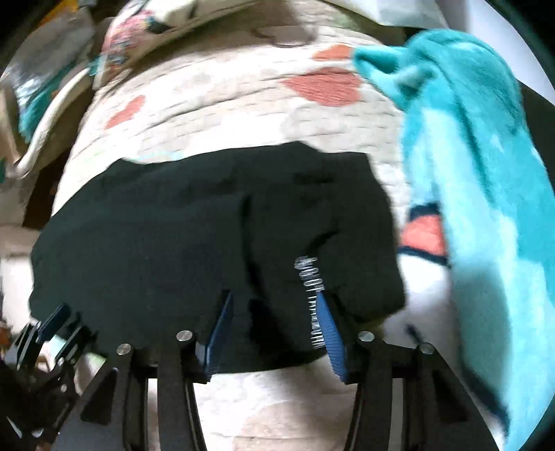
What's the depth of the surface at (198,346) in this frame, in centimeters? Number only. 6.9
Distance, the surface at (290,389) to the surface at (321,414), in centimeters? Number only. 3.1
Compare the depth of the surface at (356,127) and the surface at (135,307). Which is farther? surface at (356,127)
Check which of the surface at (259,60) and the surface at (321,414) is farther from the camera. surface at (259,60)
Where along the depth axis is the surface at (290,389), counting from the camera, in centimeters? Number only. 12.6
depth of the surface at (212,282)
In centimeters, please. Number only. 13.9
